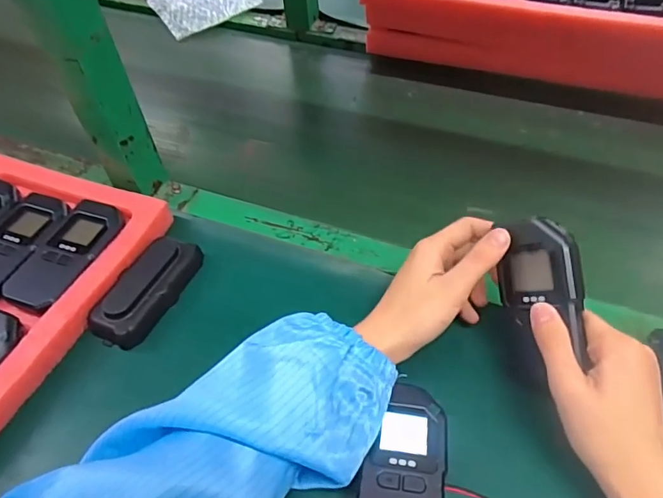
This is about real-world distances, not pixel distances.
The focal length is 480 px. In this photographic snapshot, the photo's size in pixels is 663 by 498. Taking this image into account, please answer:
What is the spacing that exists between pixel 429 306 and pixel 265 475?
0.157m

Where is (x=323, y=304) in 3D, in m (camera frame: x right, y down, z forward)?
(-0.007, 0.051, 0.447)

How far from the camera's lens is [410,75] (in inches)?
27.91

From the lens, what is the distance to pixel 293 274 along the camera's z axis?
460mm

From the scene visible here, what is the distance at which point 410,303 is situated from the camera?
1.171ft

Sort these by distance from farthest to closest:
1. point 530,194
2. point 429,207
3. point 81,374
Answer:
point 429,207 → point 530,194 → point 81,374

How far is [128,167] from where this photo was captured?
0.475 m

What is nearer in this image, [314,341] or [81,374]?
[314,341]

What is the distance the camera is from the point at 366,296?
435 millimetres

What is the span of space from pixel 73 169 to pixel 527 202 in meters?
0.514

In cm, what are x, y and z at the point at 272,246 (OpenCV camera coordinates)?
(-5.7, -0.2, 47.1)

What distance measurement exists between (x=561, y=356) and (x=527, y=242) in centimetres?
8.8

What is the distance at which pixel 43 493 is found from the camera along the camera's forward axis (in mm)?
275

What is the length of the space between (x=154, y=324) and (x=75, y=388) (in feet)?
0.240

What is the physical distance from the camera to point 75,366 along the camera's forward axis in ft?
1.311

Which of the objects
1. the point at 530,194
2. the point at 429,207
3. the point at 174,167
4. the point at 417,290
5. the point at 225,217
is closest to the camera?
the point at 417,290

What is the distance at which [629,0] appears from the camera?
558 millimetres

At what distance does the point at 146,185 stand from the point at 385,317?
0.294 m

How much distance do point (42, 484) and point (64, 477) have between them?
11 millimetres

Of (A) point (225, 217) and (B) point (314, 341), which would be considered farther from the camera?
(A) point (225, 217)

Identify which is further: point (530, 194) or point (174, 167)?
point (174, 167)

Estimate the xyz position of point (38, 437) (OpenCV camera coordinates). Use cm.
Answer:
(-21.7, 13.9, 37.0)

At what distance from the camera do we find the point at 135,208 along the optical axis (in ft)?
1.540
